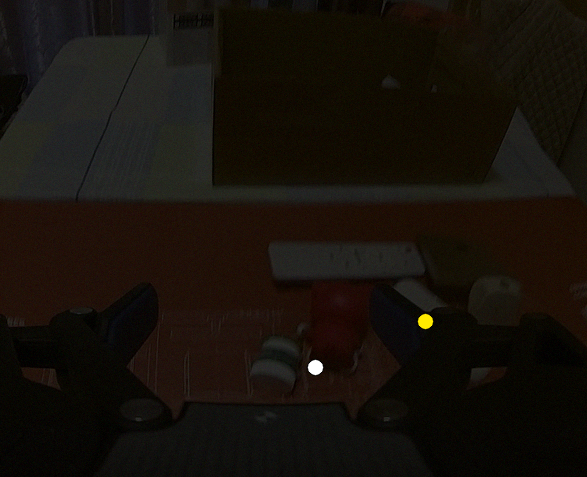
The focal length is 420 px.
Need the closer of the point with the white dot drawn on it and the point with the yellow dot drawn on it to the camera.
the point with the yellow dot drawn on it
